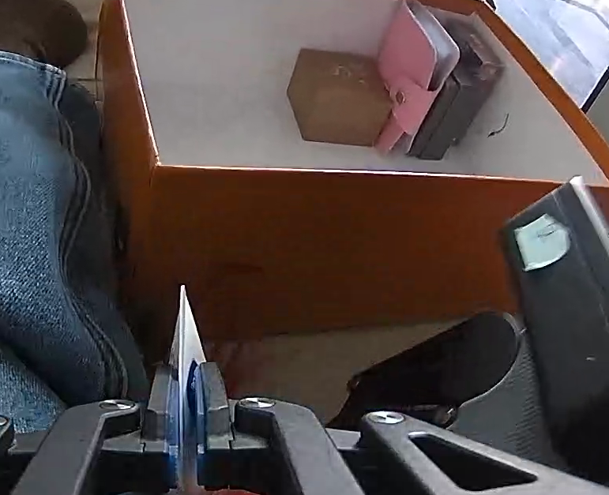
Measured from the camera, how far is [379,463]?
88mm

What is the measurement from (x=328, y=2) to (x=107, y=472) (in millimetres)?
382

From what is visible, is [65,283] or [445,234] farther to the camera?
[445,234]

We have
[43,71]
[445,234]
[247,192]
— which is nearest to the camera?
[247,192]

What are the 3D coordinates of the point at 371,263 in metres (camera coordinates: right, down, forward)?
(0.032, 0.008, 0.282)

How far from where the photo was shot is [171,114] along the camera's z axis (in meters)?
0.400

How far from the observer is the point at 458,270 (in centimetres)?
31.5

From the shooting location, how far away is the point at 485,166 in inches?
17.96

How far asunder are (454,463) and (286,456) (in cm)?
2.7

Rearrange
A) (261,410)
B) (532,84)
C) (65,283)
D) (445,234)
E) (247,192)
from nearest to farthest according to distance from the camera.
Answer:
1. (261,410)
2. (65,283)
3. (247,192)
4. (445,234)
5. (532,84)

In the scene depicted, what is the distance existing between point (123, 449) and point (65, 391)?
0.326ft

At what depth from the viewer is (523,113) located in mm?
410

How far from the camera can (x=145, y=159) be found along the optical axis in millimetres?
210

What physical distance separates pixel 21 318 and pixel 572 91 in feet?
6.077

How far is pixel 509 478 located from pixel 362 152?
0.374 metres

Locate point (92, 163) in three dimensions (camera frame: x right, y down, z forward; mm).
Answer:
(-100, -40, 265)

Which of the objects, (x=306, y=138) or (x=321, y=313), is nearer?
(x=321, y=313)

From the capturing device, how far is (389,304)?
323 mm

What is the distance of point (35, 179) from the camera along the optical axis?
21.5 centimetres

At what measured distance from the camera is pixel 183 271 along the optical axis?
242 mm

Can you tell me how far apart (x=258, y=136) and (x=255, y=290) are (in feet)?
0.575

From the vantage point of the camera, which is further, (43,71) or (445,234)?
(43,71)

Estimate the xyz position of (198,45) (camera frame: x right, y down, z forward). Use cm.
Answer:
(-7.2, -14.4, 39.6)
